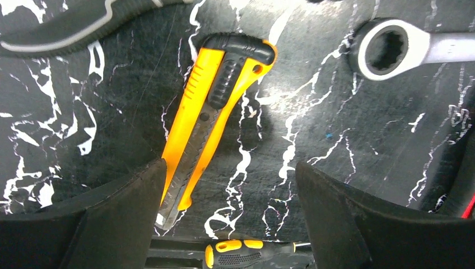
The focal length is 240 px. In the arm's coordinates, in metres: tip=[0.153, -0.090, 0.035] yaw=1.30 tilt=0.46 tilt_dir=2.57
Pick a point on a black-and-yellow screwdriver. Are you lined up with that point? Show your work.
Black-and-yellow screwdriver: at (231, 253)
Where the gripper would land: (225, 148)
Offset right in the image ≈ 0.004 m
Offset up in the image ≈ -0.096 m
Image right, in the arm's axes = (cos(yaw), sin(yaw)) = (cos(1.30), sin(1.30)) = (0.267, 0.964)
Image up, in the arm's axes = (-sin(yaw), cos(yaw)) = (-0.964, 0.267)
Move = offset right × image right + offset up × image up = 0.004 × (0.267, 0.964) + (-0.096) × (-0.964, 0.267) = (0.094, -0.022) m
Target = tip + move = (0.153, -0.090) + (0.094, -0.022) = (0.247, -0.112) m
Length of the move = √(0.094² + (-0.022)²) = 0.097 m
Lined up (within 0.02 m)? 0.097 ≥ 0.02, so no
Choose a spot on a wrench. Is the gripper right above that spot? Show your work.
Wrench: at (416, 47)
Where the gripper would land: (225, 148)
Offset right in the image ≈ 0.115 m
Offset up in the image ≈ 0.067 m
Image right, in the arm's axes = (cos(yaw), sin(yaw)) = (cos(1.30), sin(1.30)) = (0.267, 0.964)
Image up, in the arm's axes = (-sin(yaw), cos(yaw)) = (-0.964, 0.267)
Move = offset right × image right + offset up × image up = 0.115 × (0.267, 0.964) + 0.067 × (-0.964, 0.267) = (-0.034, 0.129) m
Target = tip + move = (0.153, -0.090) + (-0.034, 0.129) = (0.119, 0.039) m
Length of the move = √((-0.034)² + 0.129²) = 0.133 m
Lined up (within 0.02 m)? 0.133 ≥ 0.02, so no
